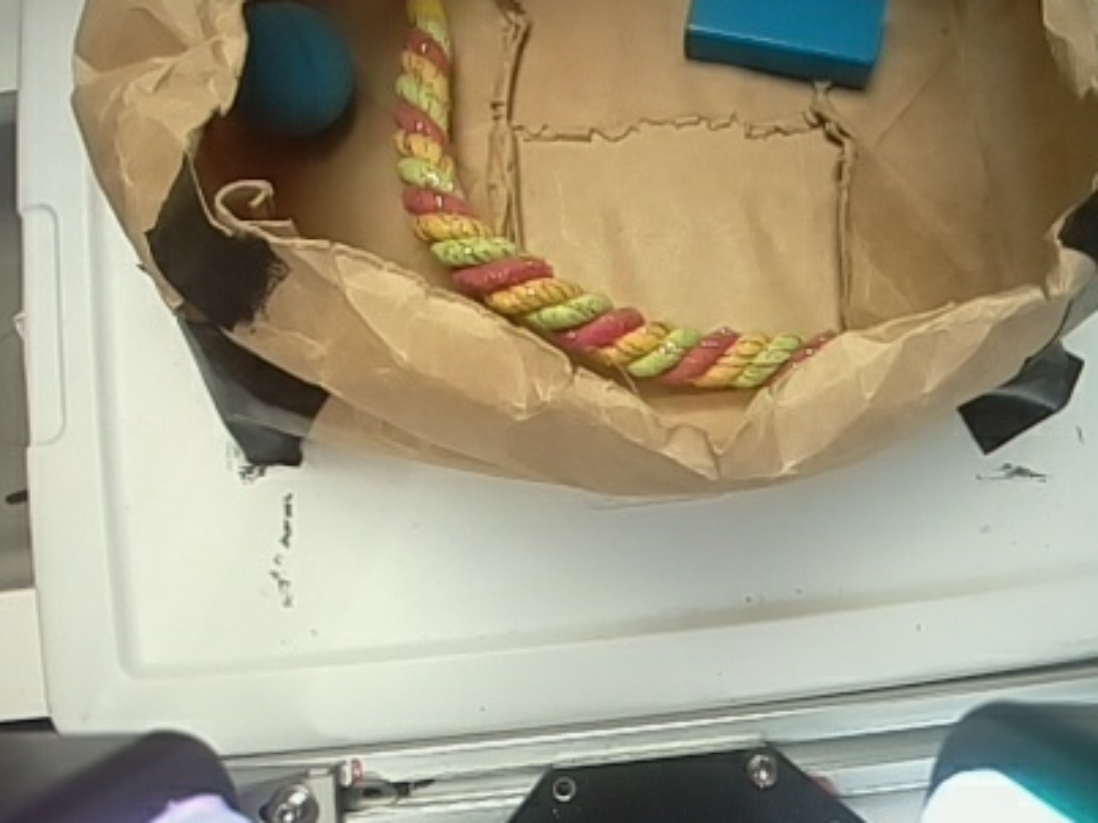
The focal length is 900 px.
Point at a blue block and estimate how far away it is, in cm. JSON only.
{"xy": [786, 17], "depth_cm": 28.3}
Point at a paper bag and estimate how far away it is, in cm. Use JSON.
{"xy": [551, 388], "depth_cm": 16.8}
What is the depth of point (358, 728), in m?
0.284
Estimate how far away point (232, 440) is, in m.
0.294
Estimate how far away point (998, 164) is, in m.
0.289
